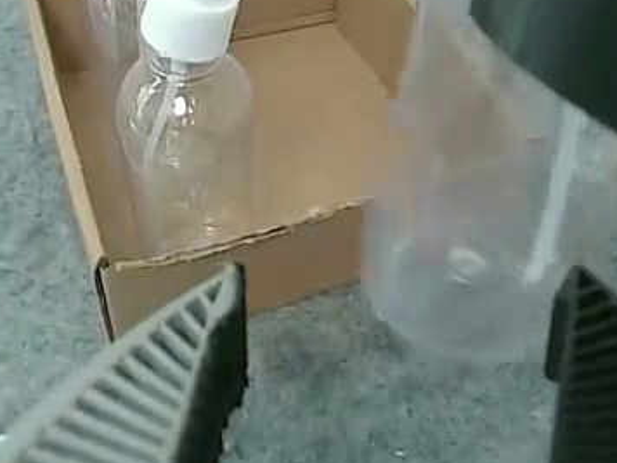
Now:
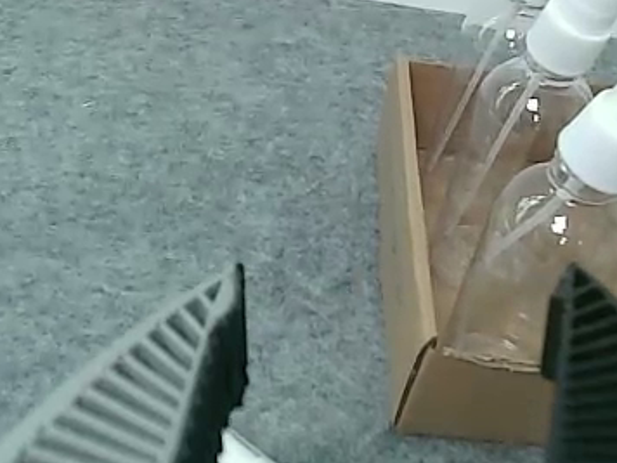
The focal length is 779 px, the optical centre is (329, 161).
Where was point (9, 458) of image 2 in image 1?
on the gripper
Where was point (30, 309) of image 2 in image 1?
out of view
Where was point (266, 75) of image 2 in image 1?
out of view
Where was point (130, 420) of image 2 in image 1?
on the gripper
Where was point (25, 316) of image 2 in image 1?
out of view
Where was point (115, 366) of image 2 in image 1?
on the gripper
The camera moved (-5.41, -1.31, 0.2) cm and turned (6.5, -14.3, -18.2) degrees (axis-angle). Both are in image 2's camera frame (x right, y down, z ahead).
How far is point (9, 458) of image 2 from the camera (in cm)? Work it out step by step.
Same point in image 1: it moves with the camera, so can't triangulate
Depth ≈ 8.5 cm
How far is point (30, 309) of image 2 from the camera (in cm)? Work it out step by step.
Same point in image 1: out of view, so can't triangulate
Depth ≈ 30.9 cm
